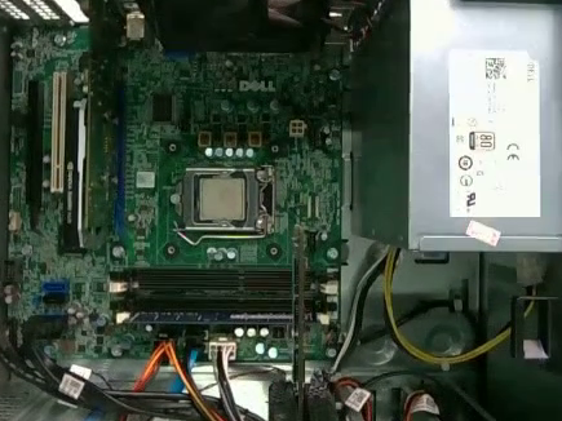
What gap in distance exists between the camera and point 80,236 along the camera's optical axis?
0.302 meters

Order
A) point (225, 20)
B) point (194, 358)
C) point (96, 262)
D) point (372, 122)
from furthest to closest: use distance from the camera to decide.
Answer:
point (96, 262)
point (194, 358)
point (372, 122)
point (225, 20)

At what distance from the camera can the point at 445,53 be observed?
0.239 meters

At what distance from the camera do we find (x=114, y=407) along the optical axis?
0.995 feet

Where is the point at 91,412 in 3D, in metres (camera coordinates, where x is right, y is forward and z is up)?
(-0.119, 0.318, -0.127)

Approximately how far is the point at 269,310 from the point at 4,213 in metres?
0.205

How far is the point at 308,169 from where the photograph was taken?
1.243ft

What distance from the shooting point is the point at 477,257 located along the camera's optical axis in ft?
1.296

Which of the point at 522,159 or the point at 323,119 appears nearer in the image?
the point at 522,159

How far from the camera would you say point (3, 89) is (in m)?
0.360

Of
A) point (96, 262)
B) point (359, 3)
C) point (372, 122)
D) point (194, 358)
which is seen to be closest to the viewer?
point (359, 3)

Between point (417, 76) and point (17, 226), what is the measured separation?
292 mm

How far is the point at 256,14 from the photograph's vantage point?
27.0 centimetres

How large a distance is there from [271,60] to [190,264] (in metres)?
0.162

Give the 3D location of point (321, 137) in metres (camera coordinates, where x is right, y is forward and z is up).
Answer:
(0.029, 0.379, 0.054)

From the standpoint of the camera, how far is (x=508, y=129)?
0.787 ft

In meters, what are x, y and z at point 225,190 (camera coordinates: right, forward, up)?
(-0.040, 0.370, 0.015)

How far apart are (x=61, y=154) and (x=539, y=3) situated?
31.0 centimetres

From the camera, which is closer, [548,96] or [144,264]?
[548,96]

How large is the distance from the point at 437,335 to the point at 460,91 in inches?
8.55

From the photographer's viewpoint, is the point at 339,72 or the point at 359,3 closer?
the point at 359,3

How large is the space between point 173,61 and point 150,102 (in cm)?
3.5

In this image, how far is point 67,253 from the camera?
1.207 ft
